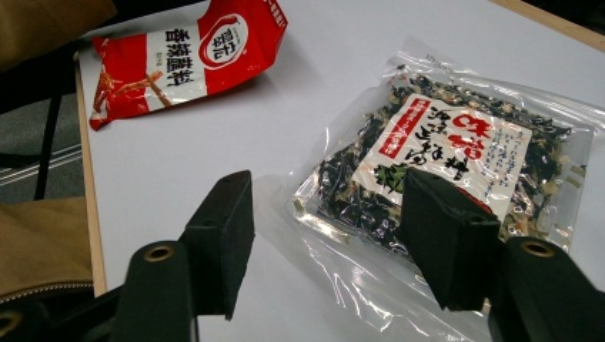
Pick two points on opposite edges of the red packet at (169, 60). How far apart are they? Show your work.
Actual span ≈ 20.4 cm
Opposite edges: (98, 83), (287, 23)
Apparent span = √((287 − 98)² + (83 − 23)²) = 198 px
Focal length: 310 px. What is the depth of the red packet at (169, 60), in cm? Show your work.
Distance from the camera = focal length × actual span / apparent span = 310 × 20.4 / 198 = 31.9 cm
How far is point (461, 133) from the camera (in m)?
0.24
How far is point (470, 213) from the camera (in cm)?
7.3
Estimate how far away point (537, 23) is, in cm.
36.9
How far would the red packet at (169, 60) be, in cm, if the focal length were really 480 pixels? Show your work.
Distance from the camera = focal length × actual span / apparent span = 480 × 20.4 / 198 = 49.5 cm
